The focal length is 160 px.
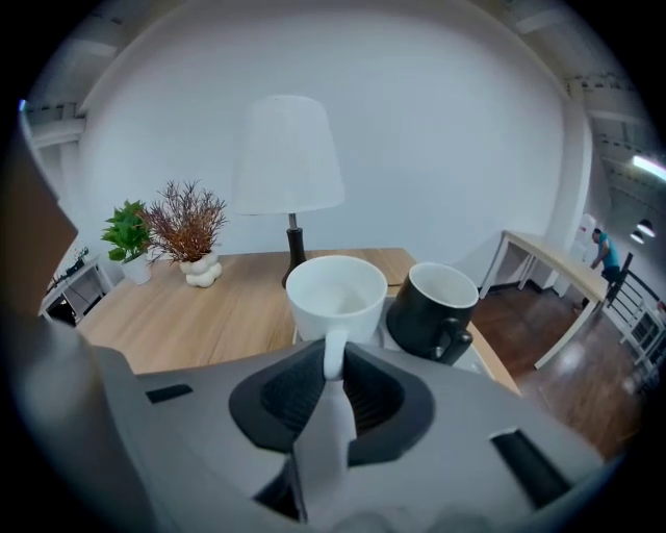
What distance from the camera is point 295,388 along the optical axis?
0.07 metres

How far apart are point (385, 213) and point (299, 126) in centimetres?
83.4

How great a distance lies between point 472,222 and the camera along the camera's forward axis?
0.93 m

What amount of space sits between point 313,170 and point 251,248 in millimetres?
981

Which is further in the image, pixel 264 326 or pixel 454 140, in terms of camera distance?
pixel 454 140

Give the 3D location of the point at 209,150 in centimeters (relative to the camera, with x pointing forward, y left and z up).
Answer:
(68.5, 76.3, 70.4)

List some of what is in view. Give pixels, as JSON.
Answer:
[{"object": "black cup", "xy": [432, 309]}, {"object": "white cup", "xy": [336, 297]}]

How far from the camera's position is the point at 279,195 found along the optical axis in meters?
0.20

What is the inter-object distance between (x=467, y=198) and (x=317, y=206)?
1.19 m

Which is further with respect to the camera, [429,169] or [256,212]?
[429,169]

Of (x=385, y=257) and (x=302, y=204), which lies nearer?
(x=302, y=204)

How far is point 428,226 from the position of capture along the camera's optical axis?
0.95m

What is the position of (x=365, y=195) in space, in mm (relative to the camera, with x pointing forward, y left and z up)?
(853, -184, 402)

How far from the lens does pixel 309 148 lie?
0.607 ft

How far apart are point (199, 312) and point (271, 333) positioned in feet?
0.61

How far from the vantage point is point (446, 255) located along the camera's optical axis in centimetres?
106.8

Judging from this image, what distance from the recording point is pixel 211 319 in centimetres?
25.8

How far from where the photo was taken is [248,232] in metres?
0.96
